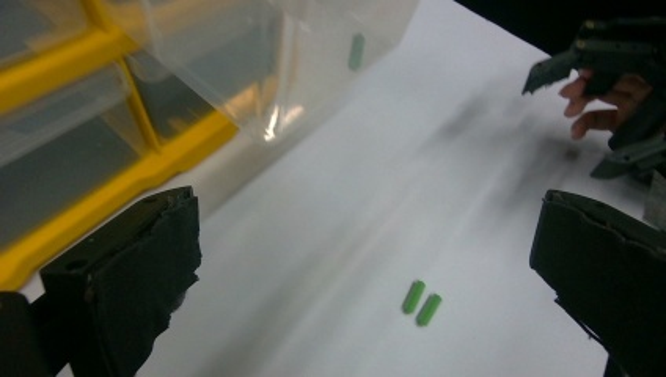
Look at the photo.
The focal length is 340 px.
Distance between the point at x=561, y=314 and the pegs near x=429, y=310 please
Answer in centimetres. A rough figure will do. 11 cm
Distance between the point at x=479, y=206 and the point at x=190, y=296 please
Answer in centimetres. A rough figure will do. 24 cm
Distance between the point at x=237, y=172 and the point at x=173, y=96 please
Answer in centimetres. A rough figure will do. 7 cm
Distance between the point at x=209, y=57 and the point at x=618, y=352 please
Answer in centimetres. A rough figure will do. 14 cm
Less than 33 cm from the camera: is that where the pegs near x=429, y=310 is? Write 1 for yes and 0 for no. 1
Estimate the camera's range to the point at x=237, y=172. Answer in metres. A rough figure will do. 0.27 m
